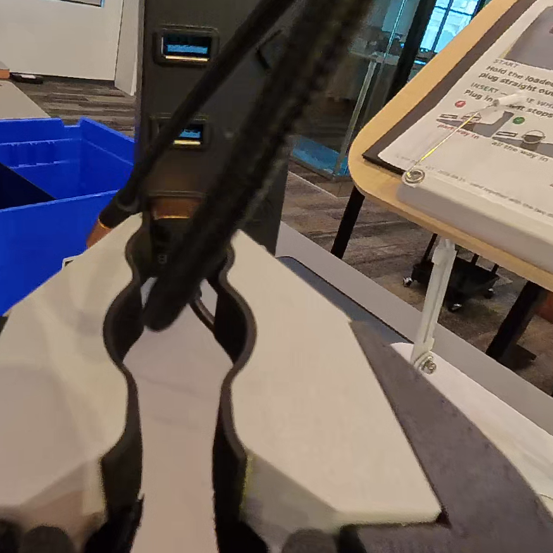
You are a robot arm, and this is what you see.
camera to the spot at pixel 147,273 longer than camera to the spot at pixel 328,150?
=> no
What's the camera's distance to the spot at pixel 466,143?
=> about 364 mm
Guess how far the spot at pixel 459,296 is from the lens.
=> about 2479 mm
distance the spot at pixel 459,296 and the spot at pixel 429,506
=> about 2526 mm
